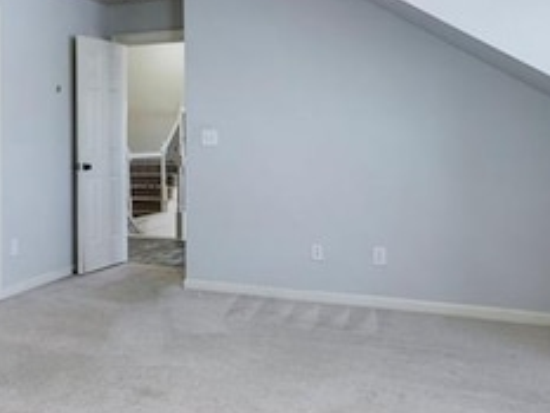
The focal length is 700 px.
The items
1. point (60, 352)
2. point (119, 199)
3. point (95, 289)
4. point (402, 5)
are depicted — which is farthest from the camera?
point (119, 199)

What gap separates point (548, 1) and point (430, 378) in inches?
76.9

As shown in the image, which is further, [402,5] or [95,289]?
[95,289]

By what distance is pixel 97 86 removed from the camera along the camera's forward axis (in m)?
5.83

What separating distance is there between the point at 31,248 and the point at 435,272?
2.80 metres

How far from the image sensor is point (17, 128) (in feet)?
16.0

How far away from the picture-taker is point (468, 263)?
496 cm

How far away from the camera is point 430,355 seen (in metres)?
4.07

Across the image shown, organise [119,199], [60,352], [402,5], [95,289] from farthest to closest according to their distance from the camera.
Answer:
[119,199]
[95,289]
[402,5]
[60,352]

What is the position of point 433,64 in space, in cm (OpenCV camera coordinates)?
(96, -92, 487)

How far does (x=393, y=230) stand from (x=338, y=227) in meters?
0.34

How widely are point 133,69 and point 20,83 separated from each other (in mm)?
4577

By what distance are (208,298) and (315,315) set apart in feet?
2.49

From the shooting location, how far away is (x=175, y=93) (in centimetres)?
978

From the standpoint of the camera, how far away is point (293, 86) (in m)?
5.11

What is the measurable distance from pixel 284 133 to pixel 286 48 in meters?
0.60

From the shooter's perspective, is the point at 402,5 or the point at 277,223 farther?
the point at 277,223

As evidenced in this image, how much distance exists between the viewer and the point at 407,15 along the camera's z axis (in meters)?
4.56

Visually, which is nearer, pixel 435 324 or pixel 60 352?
pixel 60 352

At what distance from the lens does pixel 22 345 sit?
12.2 feet

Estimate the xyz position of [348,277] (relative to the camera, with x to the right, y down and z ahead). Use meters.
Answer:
(0.44, 0.47, 5.15)

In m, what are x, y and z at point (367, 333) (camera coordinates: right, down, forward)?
(0.48, 0.73, 4.42)

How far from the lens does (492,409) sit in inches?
132
